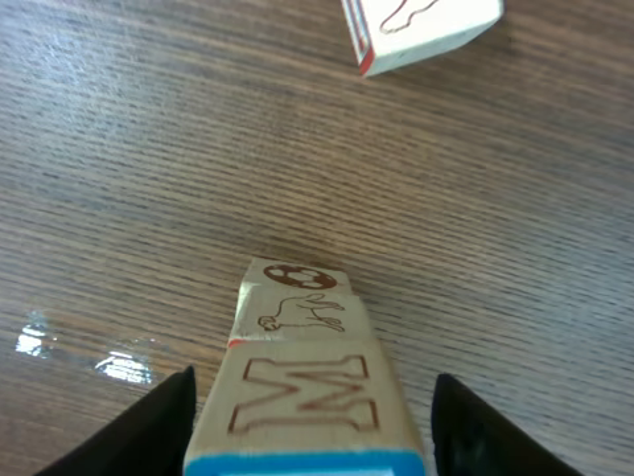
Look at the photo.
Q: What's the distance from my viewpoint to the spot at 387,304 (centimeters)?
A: roughly 14.5 centimeters
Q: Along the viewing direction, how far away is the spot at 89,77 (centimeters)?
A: roughly 13.0 centimeters
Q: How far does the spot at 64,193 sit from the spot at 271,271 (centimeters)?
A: roughly 7.3 centimeters
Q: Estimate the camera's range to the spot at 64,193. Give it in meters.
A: roughly 0.137 meters
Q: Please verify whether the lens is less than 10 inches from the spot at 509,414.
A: yep
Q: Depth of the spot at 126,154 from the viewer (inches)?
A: roughly 5.3 inches
